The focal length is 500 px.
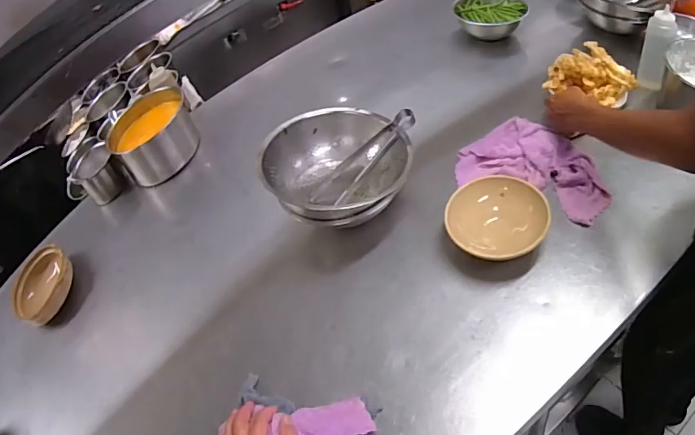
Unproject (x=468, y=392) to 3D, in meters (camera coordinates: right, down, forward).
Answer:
(0.146, 0.219, 0.585)

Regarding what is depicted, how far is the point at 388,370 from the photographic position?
0.634m

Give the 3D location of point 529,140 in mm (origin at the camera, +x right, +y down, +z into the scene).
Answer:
(301, -135, 802)

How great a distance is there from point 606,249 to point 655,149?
204mm

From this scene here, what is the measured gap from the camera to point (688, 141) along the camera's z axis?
18.08 inches

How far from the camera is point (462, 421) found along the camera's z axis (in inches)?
22.24

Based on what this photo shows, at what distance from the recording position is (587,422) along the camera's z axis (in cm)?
122.6

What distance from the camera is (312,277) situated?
2.519 ft

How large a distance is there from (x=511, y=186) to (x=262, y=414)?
46.9 centimetres

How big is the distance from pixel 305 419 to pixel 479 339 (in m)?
0.252

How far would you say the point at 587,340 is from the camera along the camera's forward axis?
1.905ft

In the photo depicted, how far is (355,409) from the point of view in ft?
1.973

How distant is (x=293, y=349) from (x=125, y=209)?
590 mm

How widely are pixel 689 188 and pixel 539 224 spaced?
11.28 inches

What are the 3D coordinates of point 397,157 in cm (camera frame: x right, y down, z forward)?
(7.7, -9.5, 80.2)

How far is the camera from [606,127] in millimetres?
594

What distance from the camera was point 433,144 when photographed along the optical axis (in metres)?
0.867
